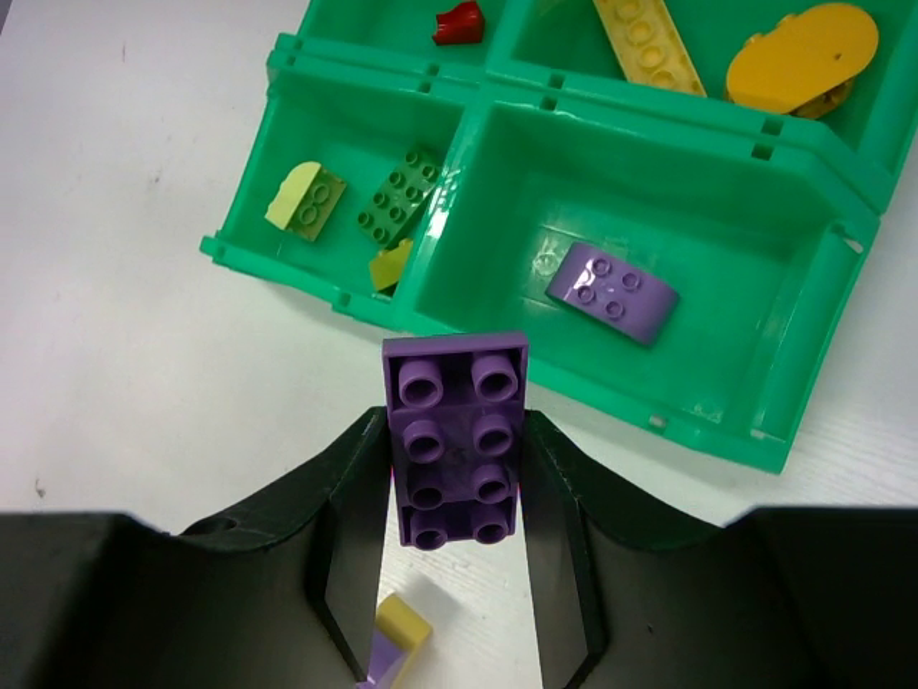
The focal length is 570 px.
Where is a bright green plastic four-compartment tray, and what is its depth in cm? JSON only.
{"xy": [750, 208], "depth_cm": 25.5}
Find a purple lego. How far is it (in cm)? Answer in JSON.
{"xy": [456, 386], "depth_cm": 12.8}
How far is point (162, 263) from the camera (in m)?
0.440
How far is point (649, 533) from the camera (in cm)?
6.8
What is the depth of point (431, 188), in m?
0.343
